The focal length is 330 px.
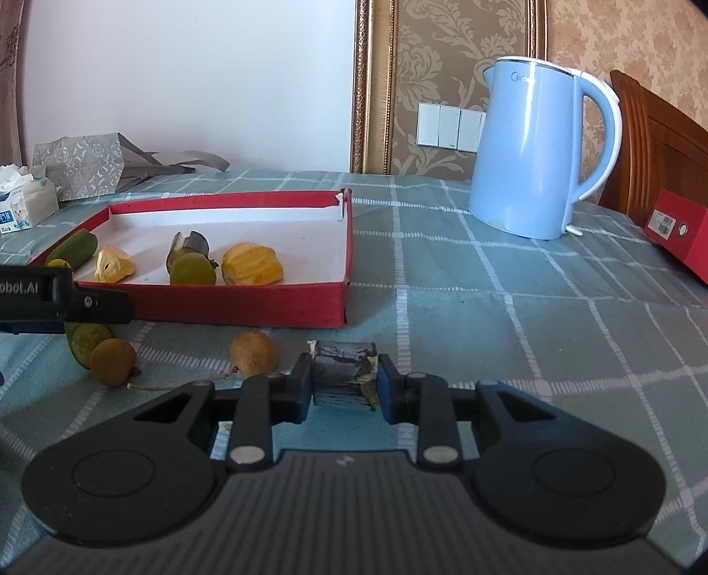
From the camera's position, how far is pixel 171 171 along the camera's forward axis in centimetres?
63.4

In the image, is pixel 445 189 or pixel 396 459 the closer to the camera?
pixel 396 459

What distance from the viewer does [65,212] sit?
0.445 metres

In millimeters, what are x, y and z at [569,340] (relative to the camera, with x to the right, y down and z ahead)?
(172, 46, 206)

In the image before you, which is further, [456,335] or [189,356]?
[456,335]

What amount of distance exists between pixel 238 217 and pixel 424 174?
448 mm

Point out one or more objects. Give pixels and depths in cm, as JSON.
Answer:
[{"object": "checked tablecloth", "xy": [509, 319], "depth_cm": 23.0}, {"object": "red tray", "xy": [248, 305], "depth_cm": 20.2}]

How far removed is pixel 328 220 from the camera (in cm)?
36.4

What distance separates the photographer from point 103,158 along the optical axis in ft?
1.542

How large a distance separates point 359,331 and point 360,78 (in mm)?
551

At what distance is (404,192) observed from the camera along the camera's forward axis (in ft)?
1.623

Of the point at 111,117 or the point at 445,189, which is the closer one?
the point at 445,189

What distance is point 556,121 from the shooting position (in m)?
0.308

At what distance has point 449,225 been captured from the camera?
0.390 m

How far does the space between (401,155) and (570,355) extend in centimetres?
55.3

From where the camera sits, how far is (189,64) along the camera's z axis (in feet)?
2.099

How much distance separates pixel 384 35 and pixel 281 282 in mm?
561

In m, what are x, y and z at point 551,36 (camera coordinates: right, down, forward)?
(0.481, -0.564, 0.487)
